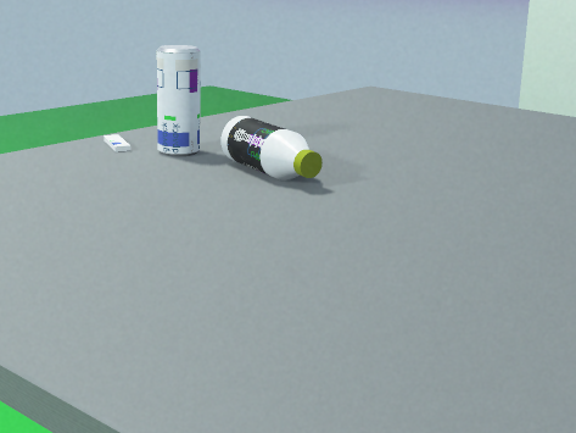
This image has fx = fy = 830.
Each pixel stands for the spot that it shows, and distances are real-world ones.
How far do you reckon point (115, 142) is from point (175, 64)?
143 millimetres
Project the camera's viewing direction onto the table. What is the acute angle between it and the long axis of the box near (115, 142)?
25°
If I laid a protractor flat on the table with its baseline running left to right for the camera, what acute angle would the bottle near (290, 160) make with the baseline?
55°
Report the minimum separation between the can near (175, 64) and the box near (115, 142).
34 millimetres
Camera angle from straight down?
72°
